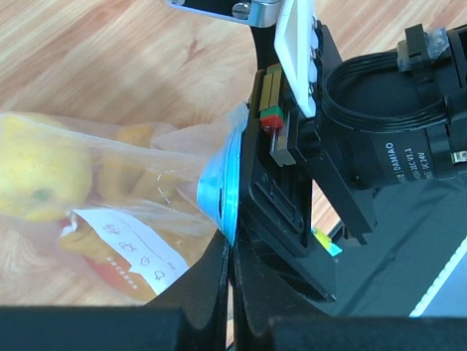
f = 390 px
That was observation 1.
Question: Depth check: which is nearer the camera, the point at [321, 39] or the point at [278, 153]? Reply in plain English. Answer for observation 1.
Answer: The nearer one is the point at [278, 153].

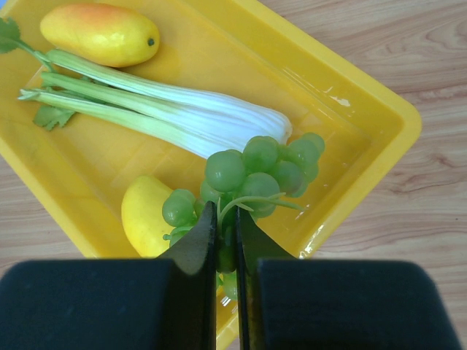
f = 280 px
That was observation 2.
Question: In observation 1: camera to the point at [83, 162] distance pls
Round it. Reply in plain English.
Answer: It's roughly 28 cm from the lens.

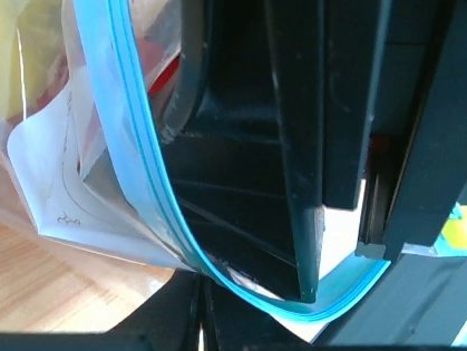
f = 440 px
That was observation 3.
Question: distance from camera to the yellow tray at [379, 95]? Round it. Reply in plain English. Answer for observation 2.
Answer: Somewhere near 19 cm.

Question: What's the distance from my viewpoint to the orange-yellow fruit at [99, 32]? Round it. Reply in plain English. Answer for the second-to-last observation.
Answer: Roughly 25 cm from the viewpoint.

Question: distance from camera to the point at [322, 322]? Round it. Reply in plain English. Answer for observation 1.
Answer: Around 3 cm.

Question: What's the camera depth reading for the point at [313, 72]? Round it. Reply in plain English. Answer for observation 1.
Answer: 15 cm or so.

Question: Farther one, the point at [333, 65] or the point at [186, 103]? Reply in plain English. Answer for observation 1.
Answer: It would be the point at [186, 103].

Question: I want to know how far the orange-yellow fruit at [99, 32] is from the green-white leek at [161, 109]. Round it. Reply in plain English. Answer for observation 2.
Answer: Just about 9 cm.

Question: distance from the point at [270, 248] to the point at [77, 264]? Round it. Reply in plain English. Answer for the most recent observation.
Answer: About 10 cm, straight-line.

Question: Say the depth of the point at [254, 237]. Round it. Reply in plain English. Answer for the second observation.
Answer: I'd say 10 cm.

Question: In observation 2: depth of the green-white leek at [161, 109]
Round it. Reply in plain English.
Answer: It's about 25 cm away.

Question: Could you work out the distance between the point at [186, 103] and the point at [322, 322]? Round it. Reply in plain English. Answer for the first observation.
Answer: That's roughly 29 cm.

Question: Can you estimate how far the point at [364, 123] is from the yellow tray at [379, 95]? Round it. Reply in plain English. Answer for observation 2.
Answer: I'd say 4 cm.

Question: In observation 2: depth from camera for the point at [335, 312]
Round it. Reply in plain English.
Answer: That's 3 cm.

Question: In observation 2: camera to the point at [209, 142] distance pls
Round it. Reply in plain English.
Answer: I'd say 24 cm.

